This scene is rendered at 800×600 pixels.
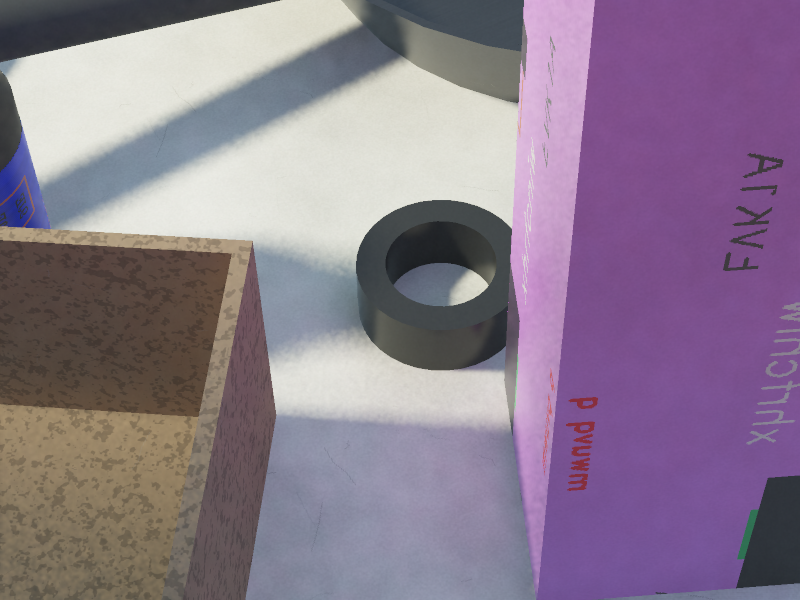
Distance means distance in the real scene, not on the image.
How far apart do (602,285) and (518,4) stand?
26.0 centimetres

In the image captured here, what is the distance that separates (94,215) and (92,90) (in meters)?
0.056

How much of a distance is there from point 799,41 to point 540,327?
0.113 metres

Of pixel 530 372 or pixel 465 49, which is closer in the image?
pixel 530 372

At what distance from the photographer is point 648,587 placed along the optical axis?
0.418 m

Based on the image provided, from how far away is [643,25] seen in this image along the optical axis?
0.268 meters

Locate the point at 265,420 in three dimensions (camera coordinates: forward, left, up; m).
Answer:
(0.441, 0.036, -0.032)

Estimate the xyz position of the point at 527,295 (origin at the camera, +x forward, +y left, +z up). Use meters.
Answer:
(0.391, -0.030, 0.001)

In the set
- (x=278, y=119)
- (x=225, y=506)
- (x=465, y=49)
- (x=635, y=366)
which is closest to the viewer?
(x=635, y=366)

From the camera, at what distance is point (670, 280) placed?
321 mm

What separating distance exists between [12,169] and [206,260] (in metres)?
0.067

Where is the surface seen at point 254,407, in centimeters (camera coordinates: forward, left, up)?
(42.0, 3.7, -2.8)

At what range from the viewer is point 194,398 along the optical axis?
45.0cm

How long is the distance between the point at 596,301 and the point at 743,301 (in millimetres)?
30

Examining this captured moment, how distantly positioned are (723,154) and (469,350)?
179mm

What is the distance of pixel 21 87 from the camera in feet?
1.790

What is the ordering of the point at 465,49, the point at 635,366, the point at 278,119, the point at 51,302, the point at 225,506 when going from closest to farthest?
the point at 635,366, the point at 225,506, the point at 51,302, the point at 465,49, the point at 278,119

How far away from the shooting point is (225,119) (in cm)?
53.4

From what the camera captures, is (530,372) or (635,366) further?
(530,372)

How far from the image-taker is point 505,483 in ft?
1.459

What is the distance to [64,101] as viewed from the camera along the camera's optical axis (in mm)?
541

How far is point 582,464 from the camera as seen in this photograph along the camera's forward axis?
1.216 ft
